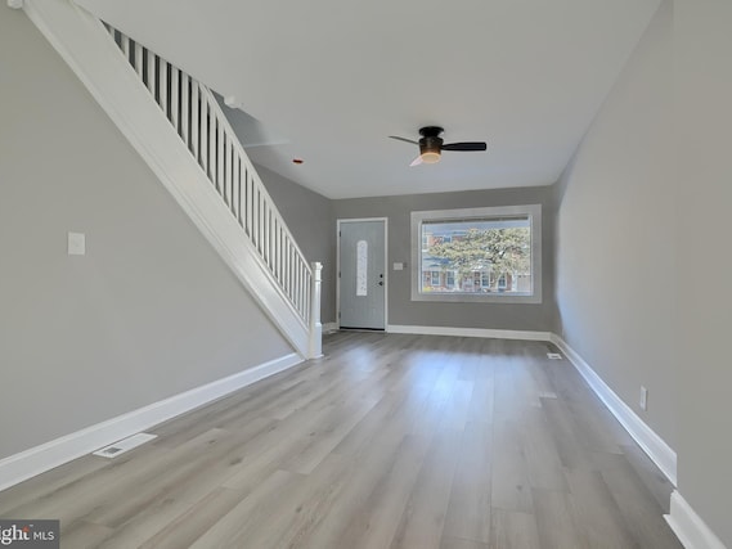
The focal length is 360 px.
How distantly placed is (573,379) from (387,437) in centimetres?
225

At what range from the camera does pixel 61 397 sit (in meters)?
2.02

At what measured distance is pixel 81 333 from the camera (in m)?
2.12

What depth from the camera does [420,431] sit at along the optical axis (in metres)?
2.34

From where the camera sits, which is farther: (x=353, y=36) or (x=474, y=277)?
(x=474, y=277)

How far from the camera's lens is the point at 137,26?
2220 millimetres

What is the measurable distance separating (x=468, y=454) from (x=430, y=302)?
4.42 m

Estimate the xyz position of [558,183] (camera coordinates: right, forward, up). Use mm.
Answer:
(2900, 5231, 1368)

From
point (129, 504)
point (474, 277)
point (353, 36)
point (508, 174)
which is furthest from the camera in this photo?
point (474, 277)

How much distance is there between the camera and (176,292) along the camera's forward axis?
2.70 m

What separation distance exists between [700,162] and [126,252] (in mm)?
2955

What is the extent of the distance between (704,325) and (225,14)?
2.74 m

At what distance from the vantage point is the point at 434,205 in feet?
20.7

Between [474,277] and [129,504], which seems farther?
[474,277]

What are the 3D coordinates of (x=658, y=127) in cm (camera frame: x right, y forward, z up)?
(157, 185, 79)

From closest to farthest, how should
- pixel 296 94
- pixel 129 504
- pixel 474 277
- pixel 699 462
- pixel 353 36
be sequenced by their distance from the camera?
pixel 699 462 → pixel 129 504 → pixel 353 36 → pixel 296 94 → pixel 474 277

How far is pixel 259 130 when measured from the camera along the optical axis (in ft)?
12.9

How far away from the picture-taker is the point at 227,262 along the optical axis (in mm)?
3112

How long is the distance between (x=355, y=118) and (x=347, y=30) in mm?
1225

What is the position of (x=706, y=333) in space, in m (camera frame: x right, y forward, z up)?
(1.20, 1.20, -0.21)

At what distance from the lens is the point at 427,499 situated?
1.61 meters

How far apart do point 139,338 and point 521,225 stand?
18.1ft
